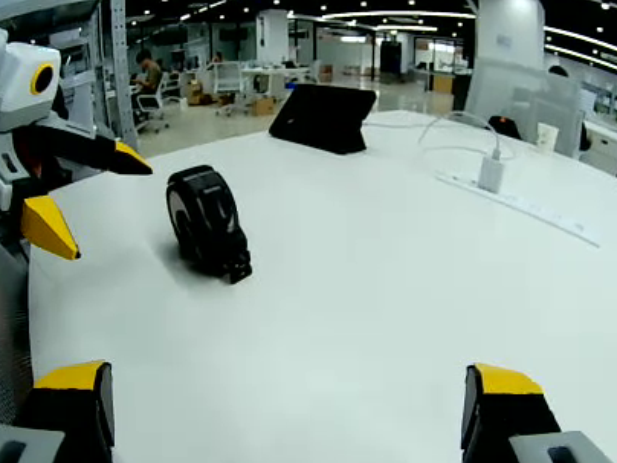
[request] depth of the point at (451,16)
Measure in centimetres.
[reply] 435.6
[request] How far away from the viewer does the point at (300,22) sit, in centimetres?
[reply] 463.2
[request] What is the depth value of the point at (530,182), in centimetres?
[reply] 51.7
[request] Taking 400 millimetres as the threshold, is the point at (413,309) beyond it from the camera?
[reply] no
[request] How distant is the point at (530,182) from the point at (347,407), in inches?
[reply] 22.3
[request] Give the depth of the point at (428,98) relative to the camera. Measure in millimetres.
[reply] 4614
